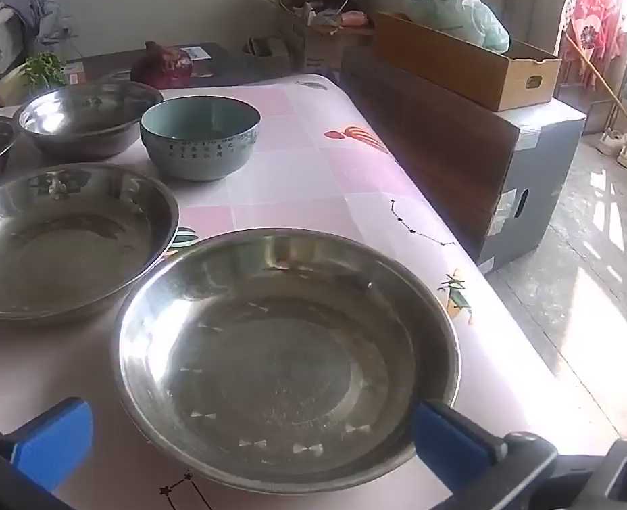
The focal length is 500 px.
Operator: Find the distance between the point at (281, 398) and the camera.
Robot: 0.290m
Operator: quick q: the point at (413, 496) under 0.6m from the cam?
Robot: yep
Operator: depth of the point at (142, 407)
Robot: 0.246m
